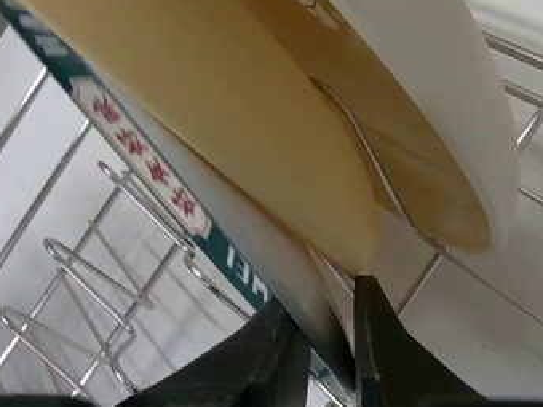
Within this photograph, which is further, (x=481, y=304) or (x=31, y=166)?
(x=31, y=166)

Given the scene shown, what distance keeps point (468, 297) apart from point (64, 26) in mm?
166

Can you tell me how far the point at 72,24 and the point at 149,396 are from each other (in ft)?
0.15

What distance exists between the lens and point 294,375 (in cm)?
11.2

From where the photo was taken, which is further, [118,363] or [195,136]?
[118,363]

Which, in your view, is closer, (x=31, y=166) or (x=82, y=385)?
(x=82, y=385)

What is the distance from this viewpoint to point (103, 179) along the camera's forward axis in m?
0.37

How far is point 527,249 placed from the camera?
0.653 feet

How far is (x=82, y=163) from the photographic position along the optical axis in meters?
0.39

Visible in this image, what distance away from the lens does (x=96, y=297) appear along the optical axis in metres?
0.33

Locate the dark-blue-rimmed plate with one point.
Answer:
[134,134]

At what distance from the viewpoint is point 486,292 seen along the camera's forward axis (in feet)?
0.67

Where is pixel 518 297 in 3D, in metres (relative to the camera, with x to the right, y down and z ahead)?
(0.081, 0.031, 0.196)

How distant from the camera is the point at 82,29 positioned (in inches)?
3.18

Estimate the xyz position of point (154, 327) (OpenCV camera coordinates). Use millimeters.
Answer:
(-54, 58, 302)

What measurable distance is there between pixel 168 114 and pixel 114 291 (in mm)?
257

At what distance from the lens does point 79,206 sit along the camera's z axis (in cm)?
37.6

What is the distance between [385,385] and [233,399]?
0.02 m
